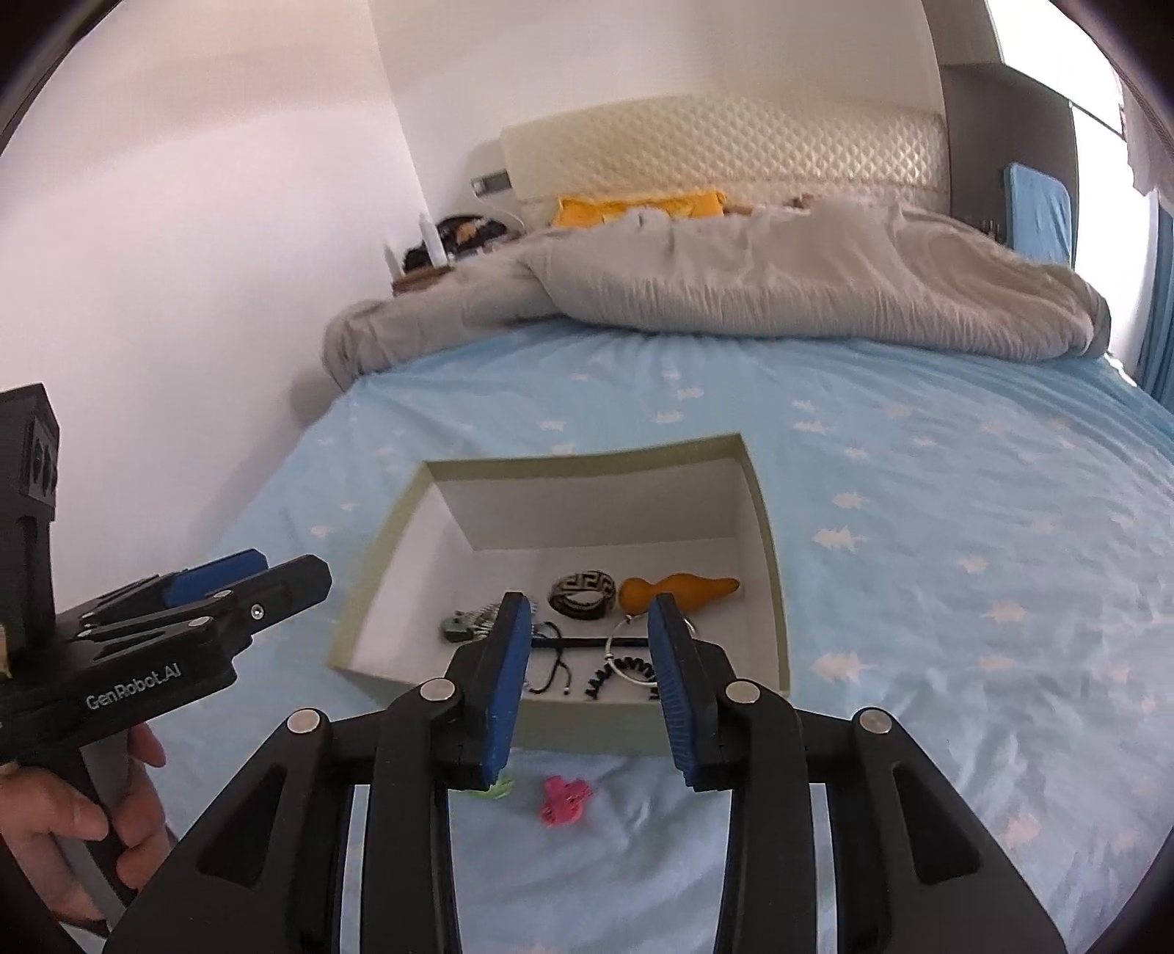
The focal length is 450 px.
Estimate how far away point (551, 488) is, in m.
0.326
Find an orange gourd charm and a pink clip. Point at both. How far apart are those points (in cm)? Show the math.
Orange gourd charm: pixel (690, 591), depth ≈ 30.4 cm
Pink clip: pixel (564, 796), depth ≈ 22.1 cm
Gap in the image plane ≈ 13.9 cm
Depth gap = 30.4 - 22.1 = 8.3 cm
Straight-line distance = √(gap in the image plane² + depth gap²) = √(13.9² + 8.3²) = 16.2 cm
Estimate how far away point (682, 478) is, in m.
0.304
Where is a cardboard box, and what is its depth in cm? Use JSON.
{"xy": [470, 531], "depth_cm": 38.1}
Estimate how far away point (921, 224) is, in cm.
68.5
